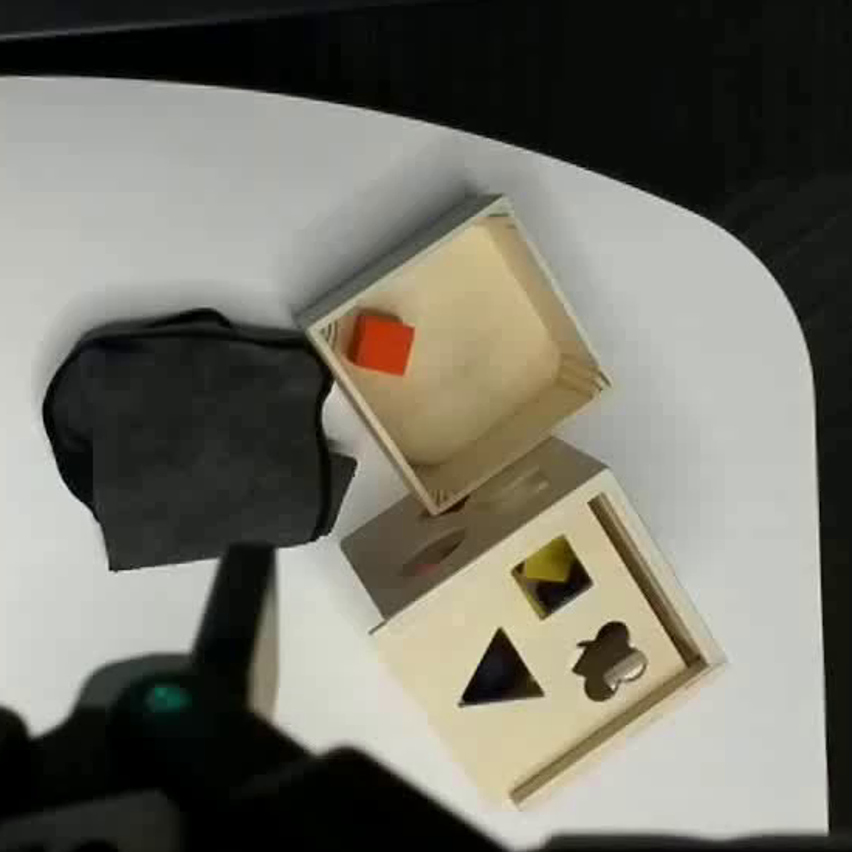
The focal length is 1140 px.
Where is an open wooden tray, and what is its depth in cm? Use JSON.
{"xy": [484, 346], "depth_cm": 69.3}
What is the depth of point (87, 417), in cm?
63.0
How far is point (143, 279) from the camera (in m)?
0.648
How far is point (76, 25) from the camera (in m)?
0.530
